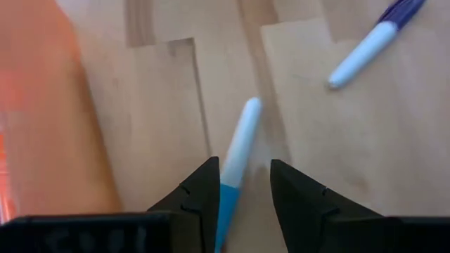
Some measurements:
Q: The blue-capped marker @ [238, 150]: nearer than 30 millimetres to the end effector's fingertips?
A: Yes
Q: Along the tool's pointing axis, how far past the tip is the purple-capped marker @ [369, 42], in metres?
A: 0.048
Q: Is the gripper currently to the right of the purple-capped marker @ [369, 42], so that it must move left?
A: No
